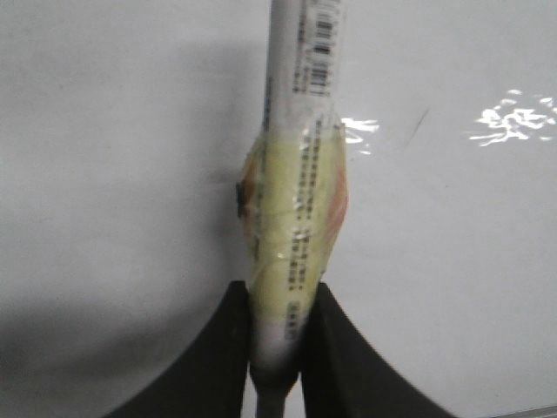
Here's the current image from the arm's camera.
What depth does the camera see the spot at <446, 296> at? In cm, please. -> 17.6
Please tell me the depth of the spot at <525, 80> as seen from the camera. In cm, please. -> 16.4
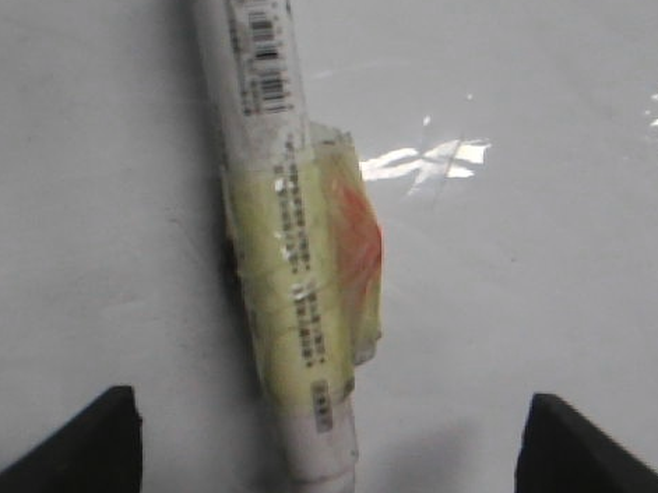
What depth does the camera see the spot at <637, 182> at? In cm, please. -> 15.6
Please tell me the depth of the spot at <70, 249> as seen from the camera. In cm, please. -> 13.7
